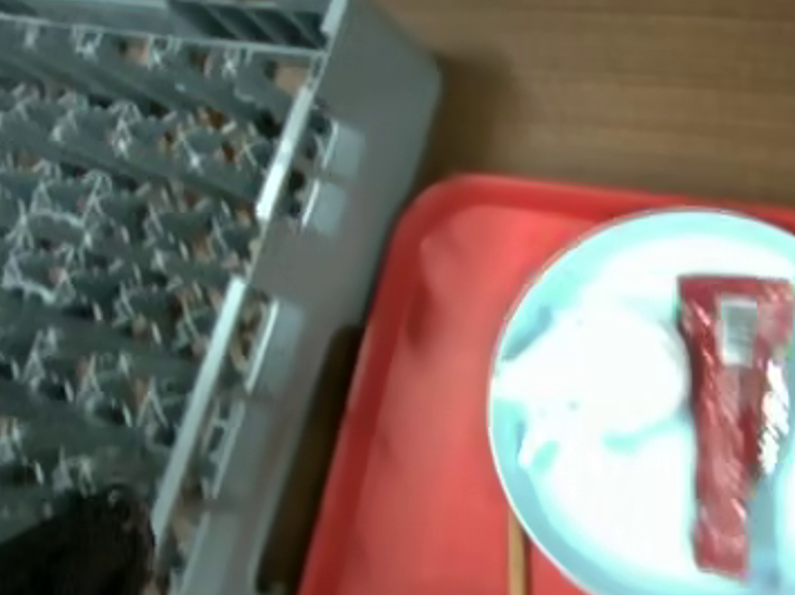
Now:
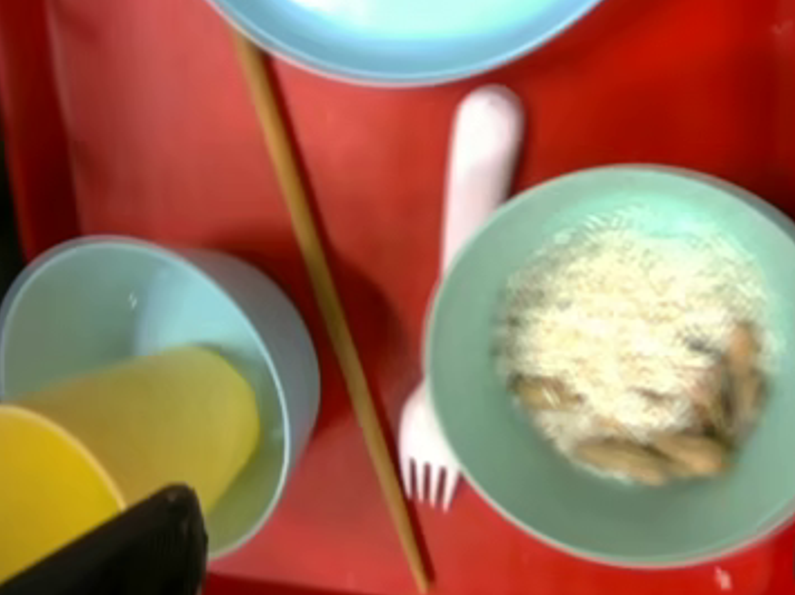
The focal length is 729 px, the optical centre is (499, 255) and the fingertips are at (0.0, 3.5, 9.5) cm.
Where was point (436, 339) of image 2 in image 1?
out of view
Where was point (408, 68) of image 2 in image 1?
out of view
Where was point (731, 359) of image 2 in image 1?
out of view
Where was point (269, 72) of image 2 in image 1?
[526, 556]
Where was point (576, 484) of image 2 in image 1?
out of view
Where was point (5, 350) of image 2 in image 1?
out of view
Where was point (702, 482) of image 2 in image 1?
out of view
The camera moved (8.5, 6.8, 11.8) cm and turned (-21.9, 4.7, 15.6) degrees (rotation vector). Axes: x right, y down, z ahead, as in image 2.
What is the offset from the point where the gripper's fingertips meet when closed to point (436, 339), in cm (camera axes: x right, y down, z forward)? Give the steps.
Match in image 1: out of view, so can't triangulate
Depth by eye ≈ 23.3 cm
Right of the camera = (x - centre x) * depth / focal length = (436 - 499) * 23.3 / 729 = -2.0 cm
Down from the camera = (y - centre y) * depth / focal length = (339 - 255) * 23.3 / 729 = 2.7 cm
From the fingertips = (right, down, depth) - fingertips = (-2.0, 2.7, 23.3) - (0.0, 3.5, 9.5) = (-2.0, -0.8, 13.8) cm
Between the fingers? no
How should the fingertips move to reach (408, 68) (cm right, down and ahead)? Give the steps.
Match in image 1: out of view, so can't triangulate
Depth by eye ≈ 23.9 cm
Right of the camera = (x - centre x) * depth / focal length = (408 - 499) * 23.9 / 729 = -3.0 cm
Down from the camera = (y - centre y) * depth / focal length = (68 - 255) * 23.9 / 729 = -6.1 cm
From the fingertips = (right, down, depth) - fingertips = (-3.0, -6.1, 23.9) - (0.0, 3.5, 9.5) = (-3.0, -9.6, 14.4) cm
Between the fingers? no
